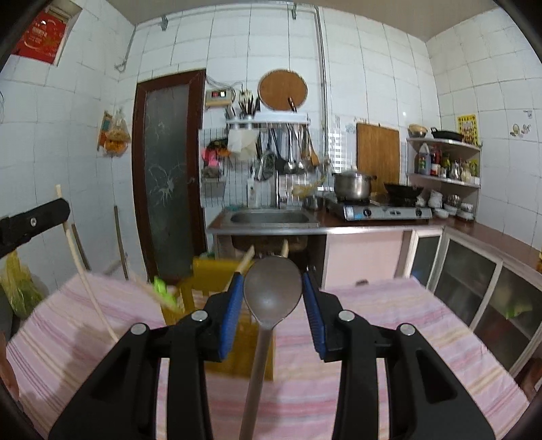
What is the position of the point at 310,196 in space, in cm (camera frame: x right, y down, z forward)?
(28.3, -19.2, 149.8)

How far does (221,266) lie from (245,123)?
1285 millimetres

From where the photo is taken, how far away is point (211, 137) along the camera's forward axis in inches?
55.73

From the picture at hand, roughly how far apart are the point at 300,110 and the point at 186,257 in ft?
4.96

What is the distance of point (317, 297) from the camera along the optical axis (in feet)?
0.31

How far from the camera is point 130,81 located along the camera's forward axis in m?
1.21

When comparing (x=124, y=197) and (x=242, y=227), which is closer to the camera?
(x=242, y=227)

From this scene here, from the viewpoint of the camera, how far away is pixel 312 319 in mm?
88

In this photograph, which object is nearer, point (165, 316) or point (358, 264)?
point (165, 316)

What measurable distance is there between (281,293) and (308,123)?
1.48 meters

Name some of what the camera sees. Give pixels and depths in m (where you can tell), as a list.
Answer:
- pot (352, 184): 1.157 m
- door (166, 169): 1.481 m
- yellow holder (210, 274): 0.295 m
- sink (268, 218)
- grey metal spoon (271, 291): 0.115 m

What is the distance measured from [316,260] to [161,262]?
4.513 feet

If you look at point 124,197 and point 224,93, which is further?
point 124,197

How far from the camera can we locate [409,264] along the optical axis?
1.13 meters

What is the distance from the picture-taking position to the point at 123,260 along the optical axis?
157.7 cm

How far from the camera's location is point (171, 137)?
141.4 centimetres

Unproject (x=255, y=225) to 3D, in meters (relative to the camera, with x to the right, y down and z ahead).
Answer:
(-0.083, 0.017, 1.059)

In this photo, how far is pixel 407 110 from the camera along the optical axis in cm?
141.1
